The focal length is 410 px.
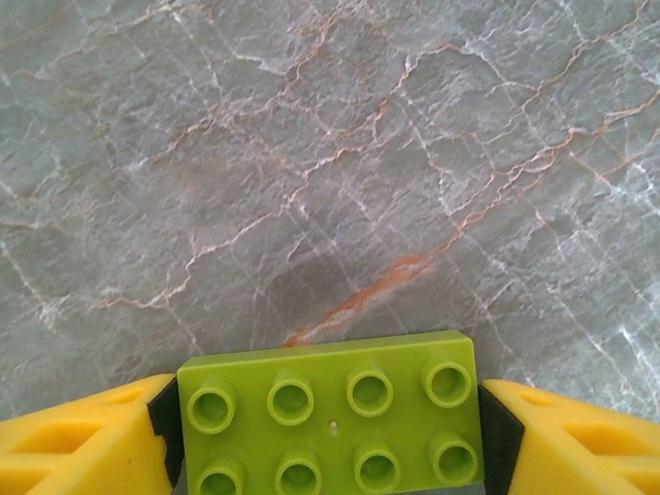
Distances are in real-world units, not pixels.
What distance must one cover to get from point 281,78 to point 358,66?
1.9cm

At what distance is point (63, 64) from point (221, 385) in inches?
3.25

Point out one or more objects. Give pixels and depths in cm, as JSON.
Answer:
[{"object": "lime green brick", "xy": [328, 407], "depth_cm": 8.4}]

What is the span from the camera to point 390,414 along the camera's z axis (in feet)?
0.276

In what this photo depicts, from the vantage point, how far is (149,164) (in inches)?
3.74

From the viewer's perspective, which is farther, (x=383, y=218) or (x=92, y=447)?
(x=383, y=218)

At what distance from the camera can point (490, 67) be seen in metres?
0.099

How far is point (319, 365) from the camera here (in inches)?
3.33

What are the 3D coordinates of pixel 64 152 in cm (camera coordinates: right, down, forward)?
(-6.1, -2.3, 9.4)

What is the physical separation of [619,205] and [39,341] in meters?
0.143

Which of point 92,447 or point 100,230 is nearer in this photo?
point 92,447

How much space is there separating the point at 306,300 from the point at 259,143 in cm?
3.9

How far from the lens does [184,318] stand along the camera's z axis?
95mm

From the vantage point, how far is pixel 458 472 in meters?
0.084

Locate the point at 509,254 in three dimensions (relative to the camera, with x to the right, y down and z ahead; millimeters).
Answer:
(45, 1, 99)

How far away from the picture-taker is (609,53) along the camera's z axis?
0.101 metres

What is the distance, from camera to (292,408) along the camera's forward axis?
0.273 ft

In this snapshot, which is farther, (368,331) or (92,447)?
(368,331)
